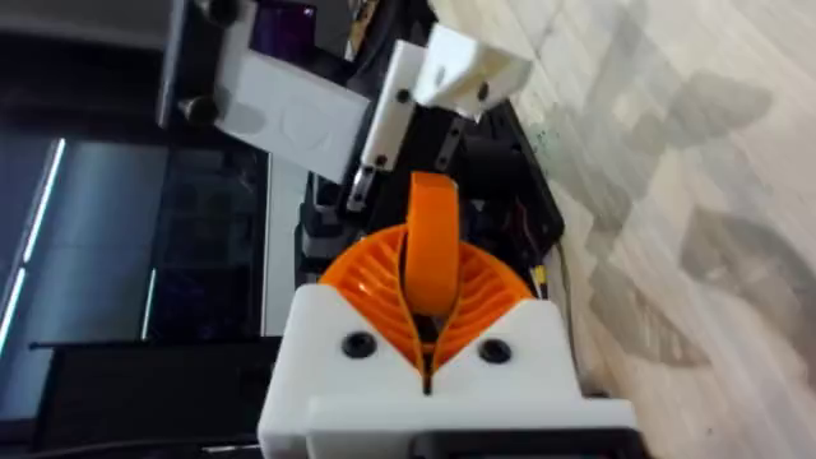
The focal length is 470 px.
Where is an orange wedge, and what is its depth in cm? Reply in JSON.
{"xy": [432, 242], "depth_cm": 17.5}
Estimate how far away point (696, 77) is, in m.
0.285
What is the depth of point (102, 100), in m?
2.562
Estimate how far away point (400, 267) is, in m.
0.173
